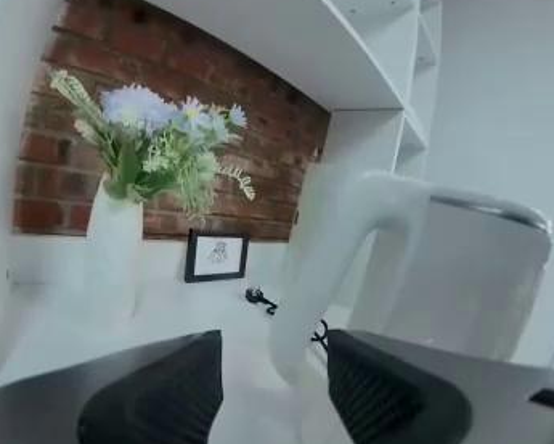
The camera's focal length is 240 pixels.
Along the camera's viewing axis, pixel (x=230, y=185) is 0.64 metres out.
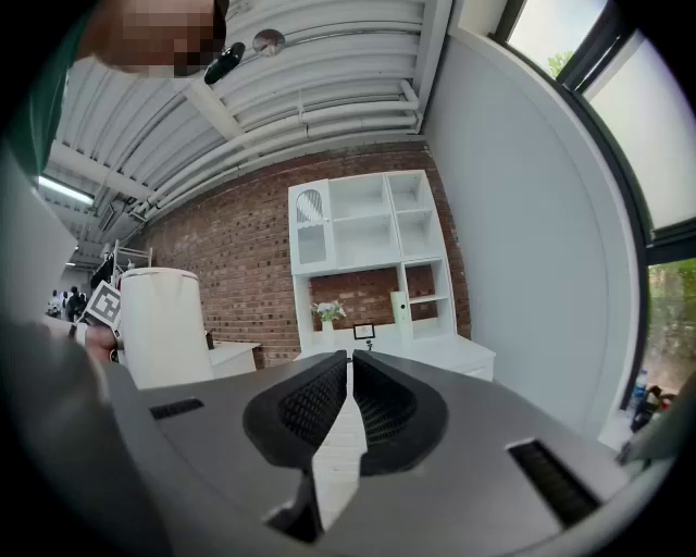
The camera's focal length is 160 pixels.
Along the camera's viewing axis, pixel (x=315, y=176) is 1.50 metres out.
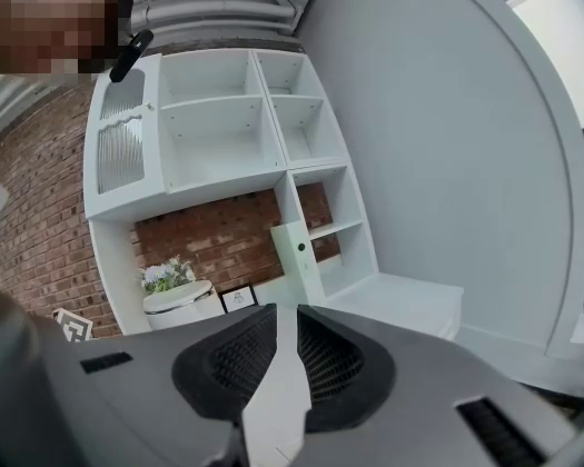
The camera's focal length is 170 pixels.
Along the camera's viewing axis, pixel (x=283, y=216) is 0.78 metres out.
